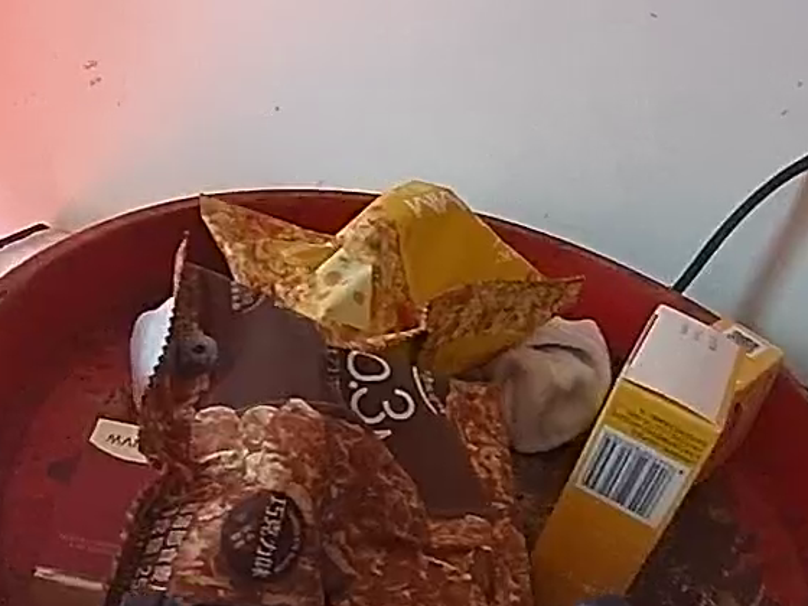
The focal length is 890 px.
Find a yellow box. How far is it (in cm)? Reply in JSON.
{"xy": [688, 385], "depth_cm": 21.8}
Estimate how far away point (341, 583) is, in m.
0.210
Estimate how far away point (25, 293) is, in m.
0.282
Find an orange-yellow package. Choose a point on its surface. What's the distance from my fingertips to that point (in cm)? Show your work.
Where the fingertips would meet: at (374, 603), depth ≈ 13.1 cm
Orange-yellow package: at (416, 269), depth ≈ 29.6 cm
Forward = object depth − fingertip depth = 29.6 − 13.1 = 16.5 cm
Right of the fingertips ≈ 1.4 cm
Down from the fingertips ≈ -6.9 cm
Distance = √(forward² + right² + down²) = √(16.5² + 1.4² + (-6.9)²) = 17.9 cm
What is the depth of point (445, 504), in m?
0.234
